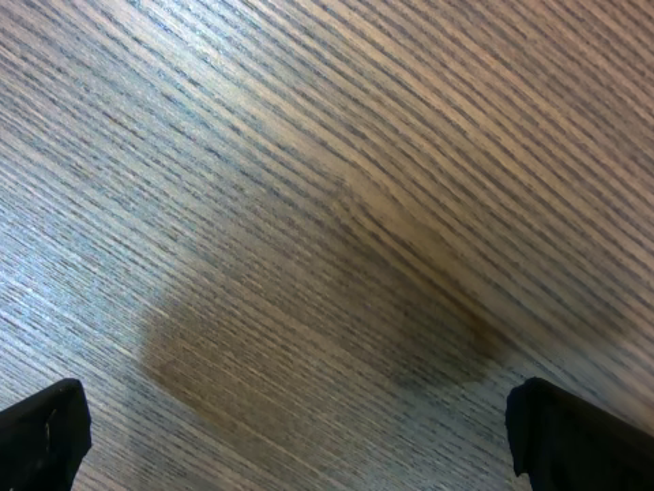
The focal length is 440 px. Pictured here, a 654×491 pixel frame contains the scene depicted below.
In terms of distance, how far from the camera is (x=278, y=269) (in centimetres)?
10.7

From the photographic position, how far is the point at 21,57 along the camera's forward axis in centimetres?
10.0

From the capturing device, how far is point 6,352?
0.112 metres

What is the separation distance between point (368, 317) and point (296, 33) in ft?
0.222

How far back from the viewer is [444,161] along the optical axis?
0.335 feet

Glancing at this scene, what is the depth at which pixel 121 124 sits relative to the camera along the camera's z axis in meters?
0.101

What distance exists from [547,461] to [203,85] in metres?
0.106

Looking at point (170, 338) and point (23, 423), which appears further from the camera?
point (170, 338)

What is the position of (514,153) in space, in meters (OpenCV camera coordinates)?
(0.042, -0.021, 0.102)

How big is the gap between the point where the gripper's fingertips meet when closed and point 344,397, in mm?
20

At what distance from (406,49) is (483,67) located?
0.017 m

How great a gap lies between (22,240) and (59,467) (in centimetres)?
5.6

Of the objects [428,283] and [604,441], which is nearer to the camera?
[604,441]

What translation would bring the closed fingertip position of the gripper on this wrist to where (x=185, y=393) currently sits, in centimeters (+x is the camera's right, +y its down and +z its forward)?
(-3.1, 0.4, 1.8)

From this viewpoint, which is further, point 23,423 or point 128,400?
point 128,400

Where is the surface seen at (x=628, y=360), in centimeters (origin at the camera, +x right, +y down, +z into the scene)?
(7.3, 2.8, 10.9)

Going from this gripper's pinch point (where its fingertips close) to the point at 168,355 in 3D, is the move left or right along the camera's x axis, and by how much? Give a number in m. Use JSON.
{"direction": "left", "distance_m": 0.035}

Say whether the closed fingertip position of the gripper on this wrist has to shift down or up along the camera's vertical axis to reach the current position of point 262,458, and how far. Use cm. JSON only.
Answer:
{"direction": "down", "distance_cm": 2.2}

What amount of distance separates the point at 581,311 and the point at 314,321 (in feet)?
0.210

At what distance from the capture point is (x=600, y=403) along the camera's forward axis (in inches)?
4.39

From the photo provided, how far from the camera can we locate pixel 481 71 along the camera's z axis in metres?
0.099

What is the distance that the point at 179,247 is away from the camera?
4.18 inches

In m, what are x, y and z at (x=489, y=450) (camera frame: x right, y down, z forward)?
(0.041, 0.052, 0.114)

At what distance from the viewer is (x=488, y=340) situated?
0.109m
